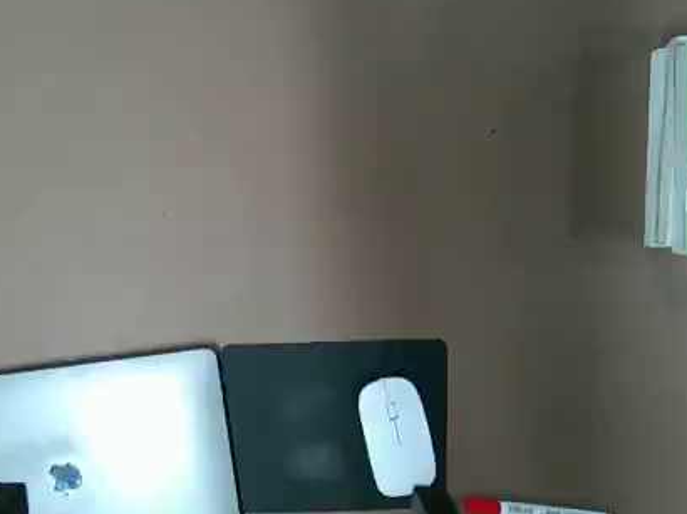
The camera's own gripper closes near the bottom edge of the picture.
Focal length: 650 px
Operator: If I wanted my jaws lined up with the black mousepad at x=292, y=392, how far would I slide sideways? No need to be exact. Reply in plain English.
Robot: Close to 3 cm right.
Operator: How far does the TCP still need to travel forward to reach the level of the black mousepad? No need to be exact. Reply in plain English.
Robot: I'd say 43 cm.
